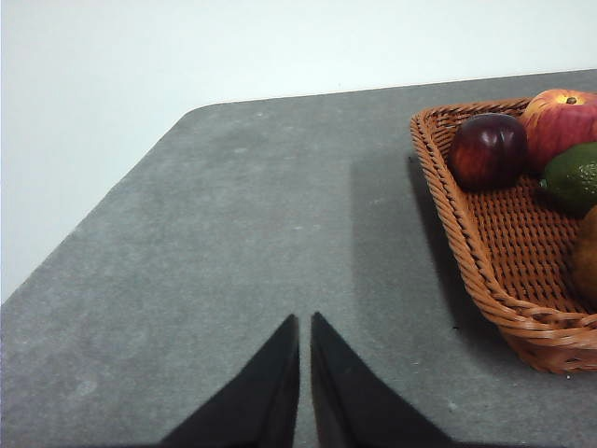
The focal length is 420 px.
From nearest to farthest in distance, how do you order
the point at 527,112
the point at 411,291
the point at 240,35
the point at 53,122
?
the point at 411,291
the point at 527,112
the point at 240,35
the point at 53,122

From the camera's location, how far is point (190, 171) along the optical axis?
0.52 metres

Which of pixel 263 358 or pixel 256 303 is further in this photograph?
pixel 256 303

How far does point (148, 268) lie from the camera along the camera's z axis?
35.6 cm

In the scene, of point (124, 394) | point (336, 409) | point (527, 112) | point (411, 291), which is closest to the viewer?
point (336, 409)

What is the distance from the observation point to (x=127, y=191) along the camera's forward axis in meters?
0.49

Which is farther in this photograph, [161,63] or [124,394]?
[161,63]

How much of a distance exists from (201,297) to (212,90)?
1.675 ft

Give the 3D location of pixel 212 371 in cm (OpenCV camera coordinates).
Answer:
(-5.7, 9.0, 25.9)

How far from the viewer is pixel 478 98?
61.5cm

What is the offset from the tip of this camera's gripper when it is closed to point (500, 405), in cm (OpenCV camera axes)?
(10.0, 6.4, 9.7)

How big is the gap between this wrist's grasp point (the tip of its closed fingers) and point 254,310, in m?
0.18

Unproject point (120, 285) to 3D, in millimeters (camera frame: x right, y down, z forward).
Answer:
(-148, 49, 342)

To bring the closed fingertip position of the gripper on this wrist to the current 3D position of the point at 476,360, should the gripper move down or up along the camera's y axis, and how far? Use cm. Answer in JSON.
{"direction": "down", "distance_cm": 4.8}

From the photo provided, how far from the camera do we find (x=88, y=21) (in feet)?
2.27

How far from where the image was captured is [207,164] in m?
0.53

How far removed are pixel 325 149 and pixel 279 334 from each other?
17.18 inches

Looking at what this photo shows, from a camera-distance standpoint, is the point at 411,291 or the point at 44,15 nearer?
the point at 411,291

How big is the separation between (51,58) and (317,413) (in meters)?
0.82

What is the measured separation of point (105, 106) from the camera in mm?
761

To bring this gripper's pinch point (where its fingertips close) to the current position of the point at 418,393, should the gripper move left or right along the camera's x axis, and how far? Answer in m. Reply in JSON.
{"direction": "right", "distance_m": 0.060}

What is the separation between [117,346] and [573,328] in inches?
10.45

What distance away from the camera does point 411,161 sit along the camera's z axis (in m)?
0.47

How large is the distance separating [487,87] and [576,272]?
1.567 feet

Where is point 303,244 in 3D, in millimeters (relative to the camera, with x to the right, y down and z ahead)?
(-2, 17, 361)

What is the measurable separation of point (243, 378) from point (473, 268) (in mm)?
167

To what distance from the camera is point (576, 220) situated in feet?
1.06
